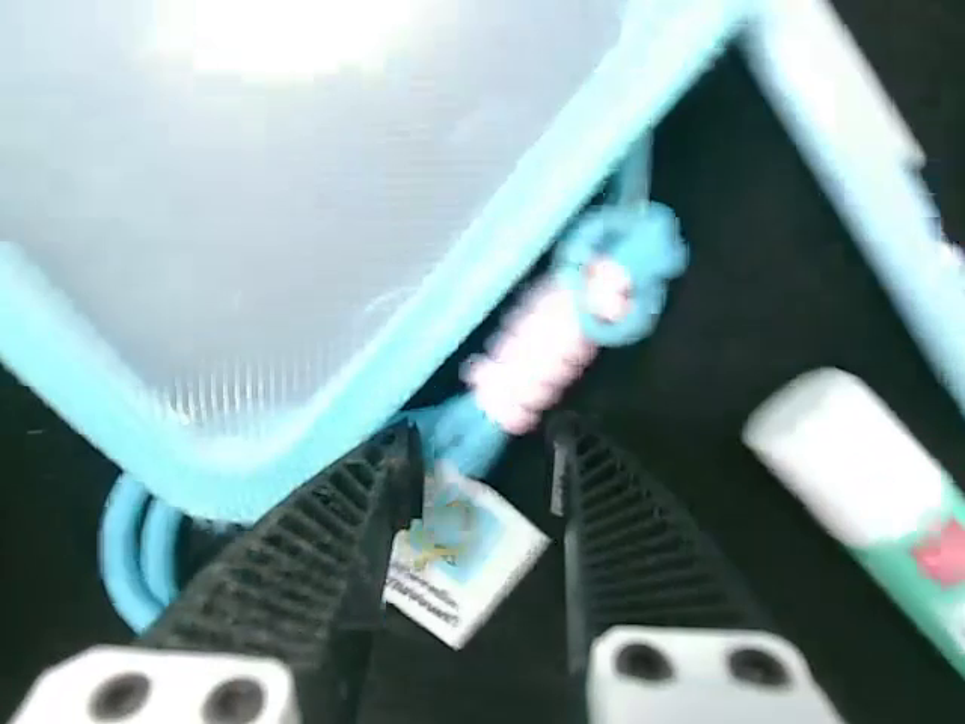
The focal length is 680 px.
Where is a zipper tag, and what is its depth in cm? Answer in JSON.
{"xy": [454, 570], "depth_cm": 13.6}
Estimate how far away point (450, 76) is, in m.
0.13
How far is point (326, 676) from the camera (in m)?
0.08
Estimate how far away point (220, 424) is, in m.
0.14
